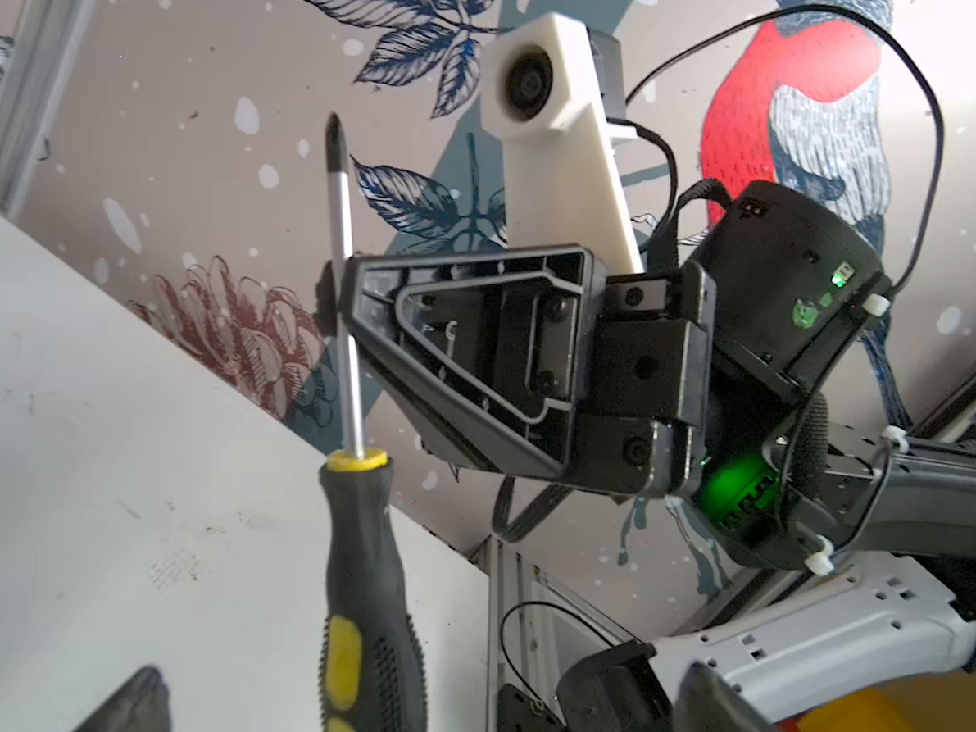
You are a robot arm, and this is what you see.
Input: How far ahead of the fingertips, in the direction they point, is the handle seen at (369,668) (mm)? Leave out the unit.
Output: 22
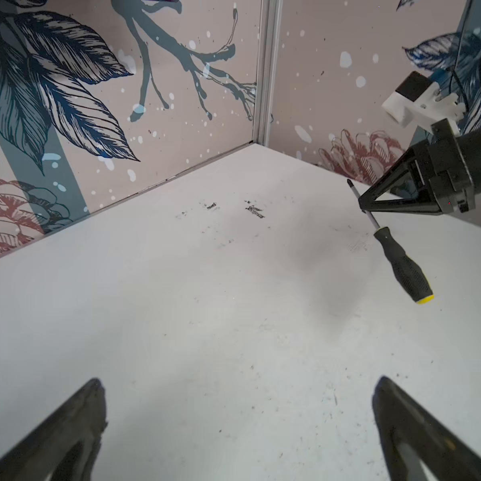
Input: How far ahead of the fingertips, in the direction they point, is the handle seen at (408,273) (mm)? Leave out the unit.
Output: 169
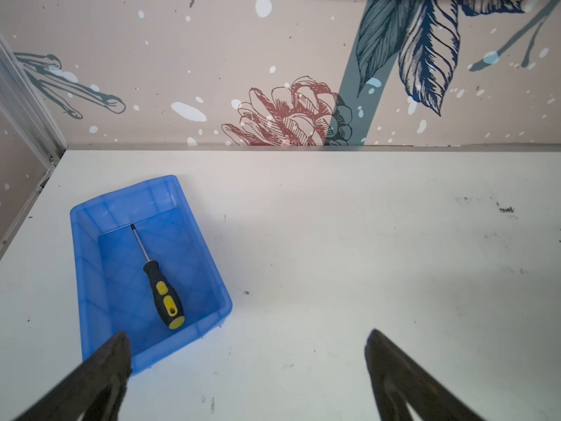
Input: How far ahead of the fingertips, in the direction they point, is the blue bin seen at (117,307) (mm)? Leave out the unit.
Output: 139
